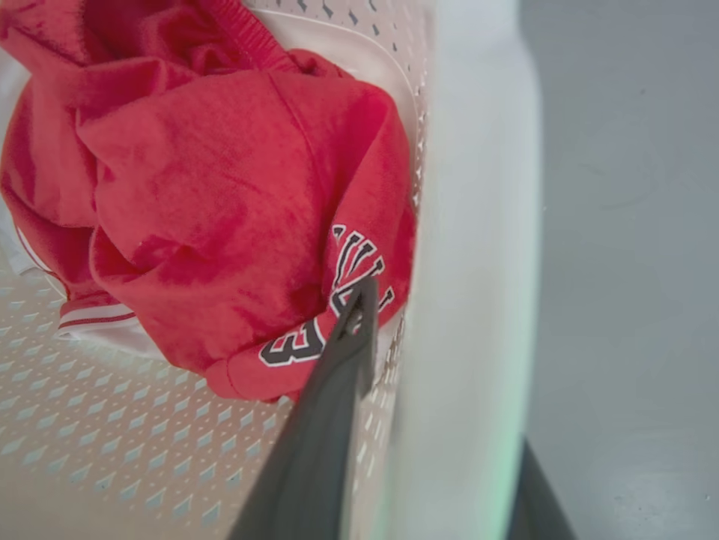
**Question:** Give the depth of the point at x=141, y=46 relative to the camera. In millimeters, please.
**Answer:** ~171 millimeters.

**Question:** Kindly provide the distance between the point at x=79, y=280 and the point at x=608, y=49. In millimeters, please.
**Answer:** ~302 millimeters.

**Question:** Depth check: which is nearer the camera, the point at x=579, y=39 or the point at x=79, y=280?
**Answer:** The point at x=579, y=39.

